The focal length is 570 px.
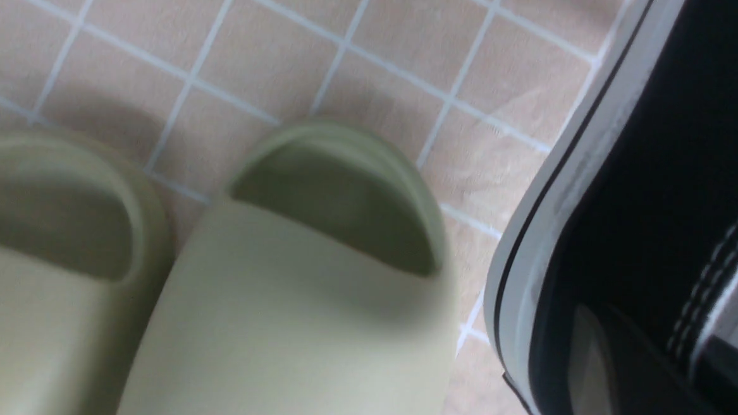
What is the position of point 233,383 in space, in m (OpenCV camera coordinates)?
(-0.038, 0.050, 0.164)

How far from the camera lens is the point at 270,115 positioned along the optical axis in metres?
0.235

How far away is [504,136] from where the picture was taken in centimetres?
23.7

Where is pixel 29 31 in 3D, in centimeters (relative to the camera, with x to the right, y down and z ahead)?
(-13.4, -7.0, 23.3)

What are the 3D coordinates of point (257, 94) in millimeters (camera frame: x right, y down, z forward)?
(-45, -46, 235)

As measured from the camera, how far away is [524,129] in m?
0.237

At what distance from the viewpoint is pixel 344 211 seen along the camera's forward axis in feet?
0.731

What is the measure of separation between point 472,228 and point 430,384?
0.068 m

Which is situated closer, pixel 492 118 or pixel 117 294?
pixel 117 294

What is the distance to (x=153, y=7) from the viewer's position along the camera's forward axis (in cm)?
23.4

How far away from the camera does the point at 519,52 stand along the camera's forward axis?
0.236 m

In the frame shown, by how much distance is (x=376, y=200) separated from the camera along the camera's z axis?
8.72 inches

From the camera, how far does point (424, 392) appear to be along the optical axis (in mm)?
197

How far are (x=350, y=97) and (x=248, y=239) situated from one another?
0.265 feet

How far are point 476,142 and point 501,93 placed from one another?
0.023 m

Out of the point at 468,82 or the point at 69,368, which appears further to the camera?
the point at 468,82

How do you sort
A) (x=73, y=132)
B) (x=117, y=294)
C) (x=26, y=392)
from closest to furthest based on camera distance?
(x=26, y=392)
(x=117, y=294)
(x=73, y=132)

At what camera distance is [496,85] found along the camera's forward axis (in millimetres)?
236

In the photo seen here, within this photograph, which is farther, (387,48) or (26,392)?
(387,48)

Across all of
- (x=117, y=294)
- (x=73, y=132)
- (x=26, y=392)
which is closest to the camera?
(x=26, y=392)

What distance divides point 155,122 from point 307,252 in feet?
0.313

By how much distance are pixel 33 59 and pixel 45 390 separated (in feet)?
0.431

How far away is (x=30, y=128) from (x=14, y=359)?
0.326ft
